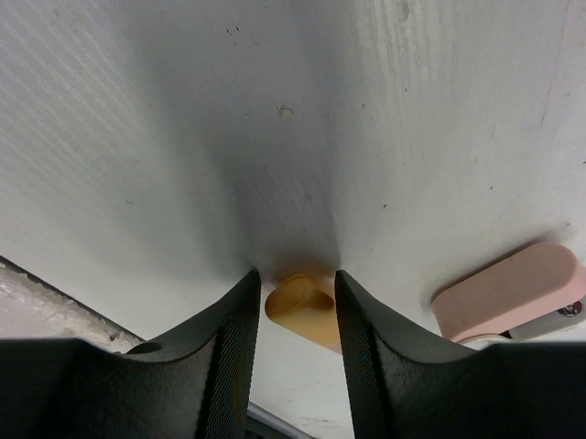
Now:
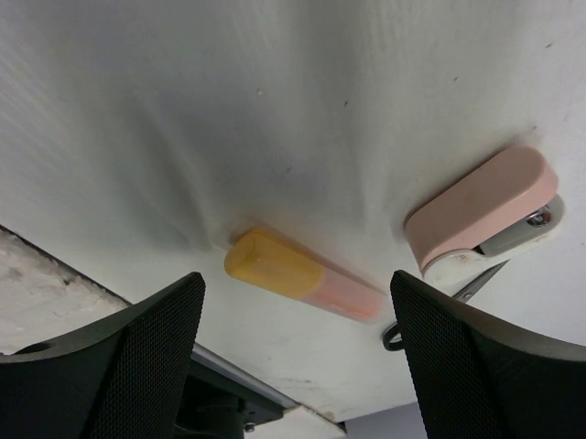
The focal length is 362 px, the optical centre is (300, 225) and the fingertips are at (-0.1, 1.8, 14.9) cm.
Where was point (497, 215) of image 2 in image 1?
[527, 308]
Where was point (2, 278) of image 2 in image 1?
[57, 336]
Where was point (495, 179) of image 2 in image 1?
[527, 272]
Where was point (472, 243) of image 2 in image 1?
[500, 329]
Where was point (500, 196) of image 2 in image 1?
[531, 290]
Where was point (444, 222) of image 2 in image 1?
[473, 307]
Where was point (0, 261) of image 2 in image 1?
[58, 323]
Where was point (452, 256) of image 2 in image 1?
[480, 340]
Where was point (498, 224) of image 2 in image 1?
[529, 314]
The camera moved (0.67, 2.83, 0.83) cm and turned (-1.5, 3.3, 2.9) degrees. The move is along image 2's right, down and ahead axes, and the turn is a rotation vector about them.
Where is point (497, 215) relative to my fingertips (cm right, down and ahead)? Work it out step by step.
Match in image 1: (527, 308)
Lens distortion: small
Corrected for the turn = (527, 308) rotated by (1.5, -3.3, -2.9) degrees = (501, 285)
Disparity in y = 285 - 215 = 70 px
Pixels from centre = 285 - 225 = 60 px
Depth = (focal length * move down - pixels from centre * move ahead) / disparity = (362 * 2.83 - 60 * 0.83) / 70 = (1024.46 - 49.8) / 70 = 974.66 / 70 = 13.9 cm
Right of the camera = (x - centre x) * depth / focal length = (497 - 300) * 13.9 / 362 = 7.6 cm
Down from the camera = (y - centre y) * depth / focal length = (215 - 225) * 13.9 / 362 = -0.4 cm
From the fingertips = (right, down, depth) - fingertips = (7.6, -0.4, 13.9) - (-0.1, 1.8, 14.9) = (7.7, -2.2, -1.0) cm
If I closed now, would that point be between the fingertips? no
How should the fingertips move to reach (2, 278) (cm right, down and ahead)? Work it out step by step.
Match in image 1: (57, 336)
Lens distortion: small
Corrected for the turn = (57, 336) rotated by (1.5, -3.3, -2.9) degrees = (34, 343)
Disparity in y = 343 - 278 = 65 px
Pixels from centre = 343 - 225 = 118 px
Depth = (focal length * move down - pixels from centre * move ahead) / disparity = (362 * 2.83 - 118 * 0.83) / 65 = (1024.46 - 97.94) / 65 = 926.52 / 65 = 14.3 cm
Right of the camera ~ -12.0 cm
Down from the camera ~ 2.1 cm
From the fingertips = (right, down, depth) - fingertips = (-12.0, 2.1, 14.3) - (-0.1, 1.8, 14.9) = (-11.9, 0.3, -0.6) cm
If I closed now, would that point be between the fingertips? no
